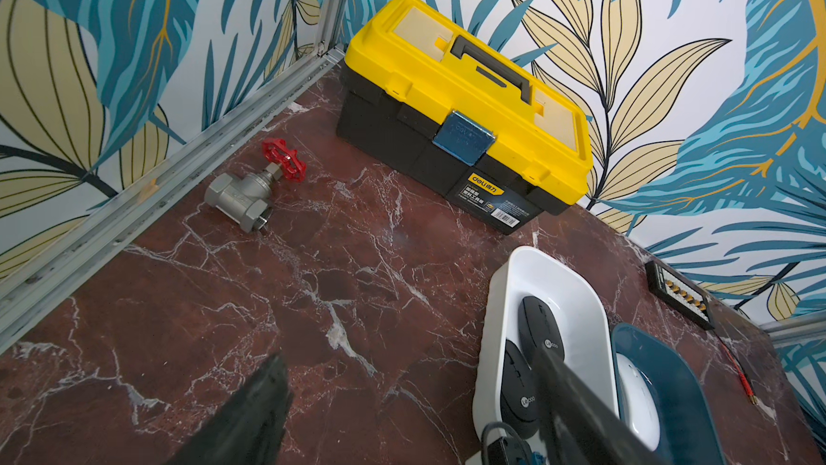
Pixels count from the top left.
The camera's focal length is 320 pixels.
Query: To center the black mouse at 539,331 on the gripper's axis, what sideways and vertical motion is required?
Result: Right by 176 millimeters / down by 272 millimeters
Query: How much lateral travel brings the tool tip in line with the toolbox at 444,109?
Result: Right by 43 millimeters
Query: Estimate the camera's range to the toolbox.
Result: About 393 millimeters
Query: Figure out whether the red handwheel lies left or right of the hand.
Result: Left
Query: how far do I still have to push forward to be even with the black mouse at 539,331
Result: About 239 millimeters
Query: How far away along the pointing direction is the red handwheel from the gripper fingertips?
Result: About 306 millimeters
